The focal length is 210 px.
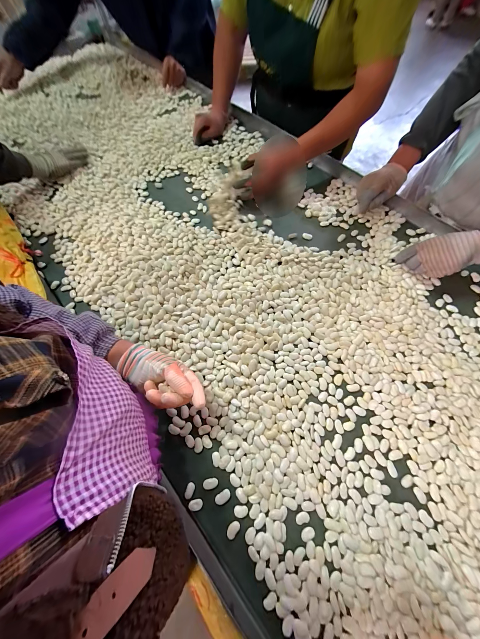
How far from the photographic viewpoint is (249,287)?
49.7 cm

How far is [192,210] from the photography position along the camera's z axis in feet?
1.989

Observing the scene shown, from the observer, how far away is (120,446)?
225 mm

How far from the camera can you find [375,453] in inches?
14.81

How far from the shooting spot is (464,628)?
11.19 inches

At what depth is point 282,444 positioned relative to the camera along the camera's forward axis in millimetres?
372

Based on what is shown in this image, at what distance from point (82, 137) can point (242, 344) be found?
952 mm

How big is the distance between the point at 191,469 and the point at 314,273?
1.549ft

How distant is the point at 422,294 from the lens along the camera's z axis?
0.481 metres

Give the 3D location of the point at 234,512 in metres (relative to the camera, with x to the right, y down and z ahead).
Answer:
(-0.008, 0.307, 0.340)

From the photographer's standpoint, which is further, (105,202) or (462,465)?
(105,202)

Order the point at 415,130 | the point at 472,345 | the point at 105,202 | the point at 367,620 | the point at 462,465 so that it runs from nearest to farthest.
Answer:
1. the point at 367,620
2. the point at 462,465
3. the point at 472,345
4. the point at 415,130
5. the point at 105,202

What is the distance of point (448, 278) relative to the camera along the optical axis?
0.500 metres

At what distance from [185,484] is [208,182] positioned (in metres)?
0.756

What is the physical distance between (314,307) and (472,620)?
493 mm

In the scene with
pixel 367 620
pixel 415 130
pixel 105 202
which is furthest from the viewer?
pixel 105 202

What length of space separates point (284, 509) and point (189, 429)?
0.199 m

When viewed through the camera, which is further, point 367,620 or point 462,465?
point 462,465

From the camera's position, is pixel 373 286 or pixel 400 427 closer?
pixel 400 427

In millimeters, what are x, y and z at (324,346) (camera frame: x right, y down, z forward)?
(177, 57, 450)

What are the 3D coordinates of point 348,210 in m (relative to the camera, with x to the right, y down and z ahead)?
(0.297, -0.301, 0.587)

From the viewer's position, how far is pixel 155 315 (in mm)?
458

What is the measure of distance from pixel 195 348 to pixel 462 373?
527mm
